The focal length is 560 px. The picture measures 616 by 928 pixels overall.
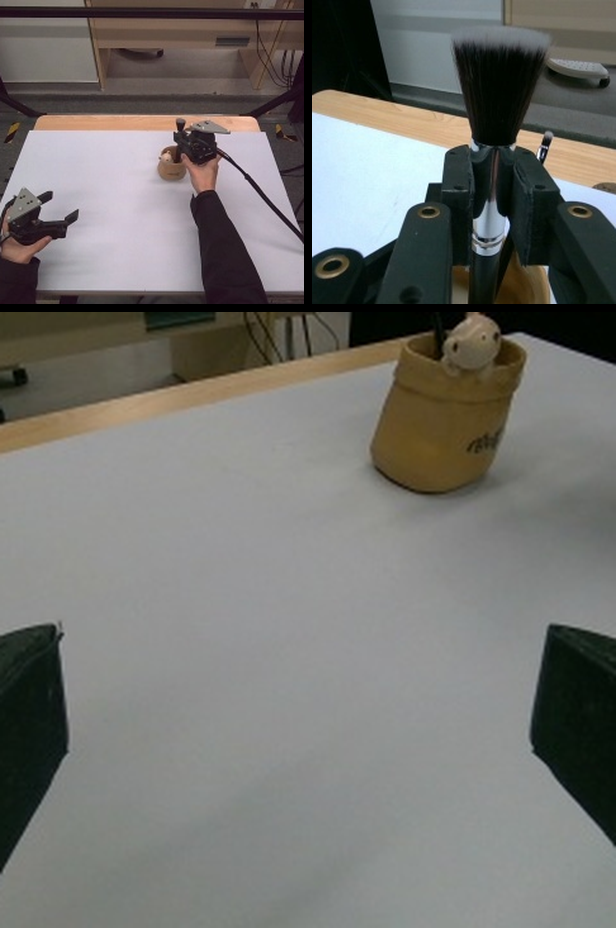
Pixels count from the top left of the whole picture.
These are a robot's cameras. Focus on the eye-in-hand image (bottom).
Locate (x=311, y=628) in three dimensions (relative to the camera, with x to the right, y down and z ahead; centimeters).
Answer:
(0.1, 0.4, 26.7)

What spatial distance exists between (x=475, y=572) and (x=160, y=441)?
0.237 m

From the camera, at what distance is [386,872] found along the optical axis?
0.186 metres

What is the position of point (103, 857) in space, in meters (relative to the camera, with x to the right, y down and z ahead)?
(-0.067, 0.078, 0.176)

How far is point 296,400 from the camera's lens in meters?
0.466

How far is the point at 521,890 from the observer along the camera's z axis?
7.40 inches

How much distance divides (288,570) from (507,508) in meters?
0.156

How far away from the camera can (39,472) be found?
348 millimetres

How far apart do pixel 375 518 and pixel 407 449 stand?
51mm

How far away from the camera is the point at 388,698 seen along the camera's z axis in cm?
24.1

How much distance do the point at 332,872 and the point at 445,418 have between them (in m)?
0.262

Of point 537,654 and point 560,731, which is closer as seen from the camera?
point 560,731

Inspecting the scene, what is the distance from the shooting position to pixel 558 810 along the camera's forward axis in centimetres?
21.1

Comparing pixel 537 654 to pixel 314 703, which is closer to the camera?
pixel 314 703

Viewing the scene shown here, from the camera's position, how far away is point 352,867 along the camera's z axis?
7.31 inches

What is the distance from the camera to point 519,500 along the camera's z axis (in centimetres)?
37.4

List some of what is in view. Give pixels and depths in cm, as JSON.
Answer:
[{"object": "pot", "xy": [448, 418], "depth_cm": 33.6}]

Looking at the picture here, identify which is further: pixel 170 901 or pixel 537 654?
pixel 537 654
